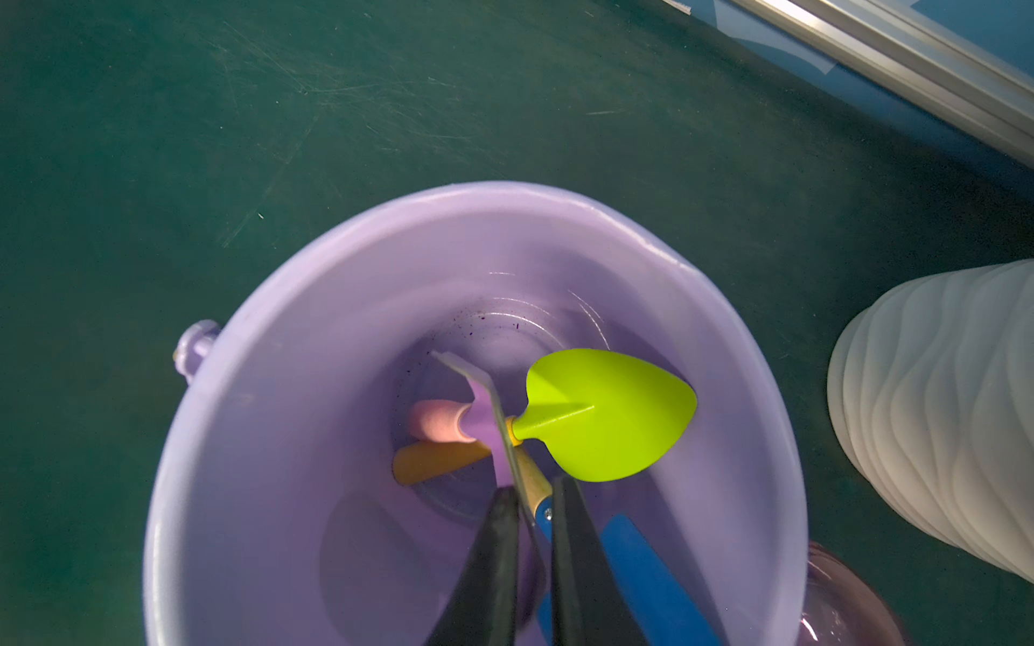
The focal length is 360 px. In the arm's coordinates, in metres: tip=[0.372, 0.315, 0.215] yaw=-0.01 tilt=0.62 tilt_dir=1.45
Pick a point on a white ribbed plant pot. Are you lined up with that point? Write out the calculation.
White ribbed plant pot: pixel (941, 418)
Spot straight below the gripper: (499, 411)
Gap right in the picture: about 0.272 m
Gap up in the picture: about 0.006 m
Picture right, in the arm's axes = (cos(yaw), sin(yaw)) = (cos(-0.01), sin(-0.01)) = (1.000, -0.010)
Picture up, in the arm's axes = (-sin(yaw), cos(yaw)) = (0.010, 1.000)
Move = gap right * picture right + gap up * picture up = 0.272 * (1.000, -0.010) + 0.006 * (0.010, 1.000) = (0.272, 0.003) m
New position = tip + move = (0.372, 0.315) + (0.272, 0.003) = (0.644, 0.318) m
Distance to move = sqrt(0.272^2 + 0.003^2) = 0.272 m
Lined up (within 0.02 m)? 0.272 >= 0.02, so no
